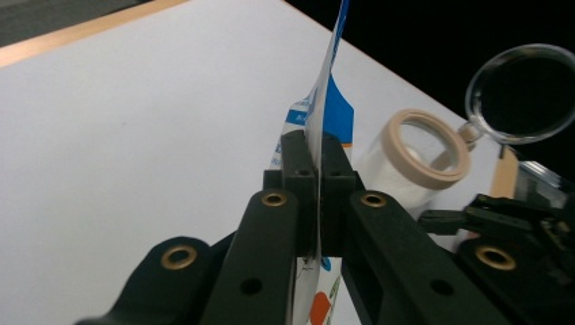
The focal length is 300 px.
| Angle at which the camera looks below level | 53 deg |
